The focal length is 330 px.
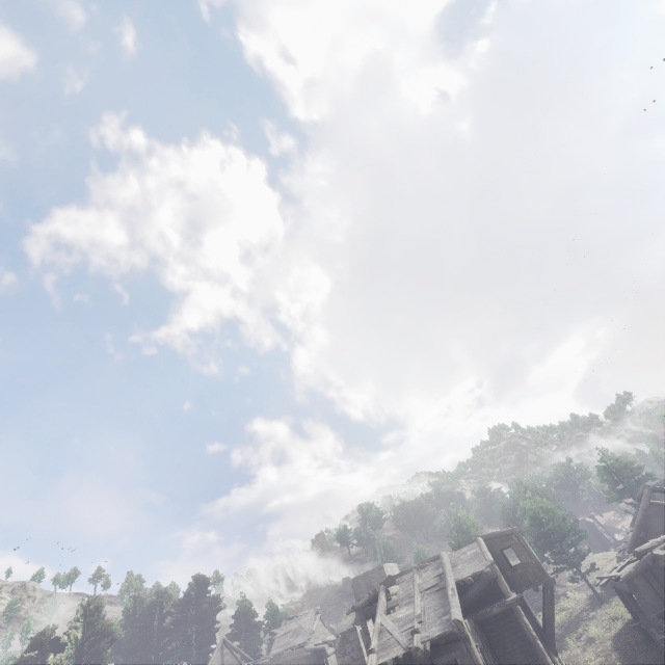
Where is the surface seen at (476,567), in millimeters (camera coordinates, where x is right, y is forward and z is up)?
(7966, 18406, -13028)

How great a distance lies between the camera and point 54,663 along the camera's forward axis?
31203 mm

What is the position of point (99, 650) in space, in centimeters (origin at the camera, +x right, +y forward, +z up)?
(-2405, 3428, -3284)

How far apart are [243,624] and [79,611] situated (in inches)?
1791

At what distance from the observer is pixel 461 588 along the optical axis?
65.1ft

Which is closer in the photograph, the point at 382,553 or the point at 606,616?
the point at 606,616

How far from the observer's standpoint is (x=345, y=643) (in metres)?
29.9

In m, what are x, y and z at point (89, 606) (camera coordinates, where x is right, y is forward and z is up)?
(-26.86, 36.81, -30.31)

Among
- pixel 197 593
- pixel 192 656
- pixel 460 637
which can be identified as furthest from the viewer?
pixel 197 593

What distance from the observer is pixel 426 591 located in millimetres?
18906

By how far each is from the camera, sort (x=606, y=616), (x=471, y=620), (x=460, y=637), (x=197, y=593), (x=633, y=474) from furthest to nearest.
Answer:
1. (x=197, y=593)
2. (x=633, y=474)
3. (x=606, y=616)
4. (x=471, y=620)
5. (x=460, y=637)

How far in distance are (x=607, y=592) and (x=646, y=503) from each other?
43.2ft

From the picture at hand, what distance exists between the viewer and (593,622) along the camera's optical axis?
86.7 ft

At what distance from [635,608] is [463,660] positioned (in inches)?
564

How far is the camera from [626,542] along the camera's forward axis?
26250 millimetres

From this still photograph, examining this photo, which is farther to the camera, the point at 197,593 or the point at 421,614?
the point at 197,593

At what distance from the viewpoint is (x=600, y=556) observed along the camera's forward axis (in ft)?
148

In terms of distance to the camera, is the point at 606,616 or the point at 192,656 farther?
the point at 192,656

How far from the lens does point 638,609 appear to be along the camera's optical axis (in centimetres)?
2067

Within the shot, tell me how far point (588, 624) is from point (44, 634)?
5131 cm

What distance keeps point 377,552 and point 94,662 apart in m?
37.3

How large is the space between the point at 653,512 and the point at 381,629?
2618cm

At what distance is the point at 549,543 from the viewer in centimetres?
3266
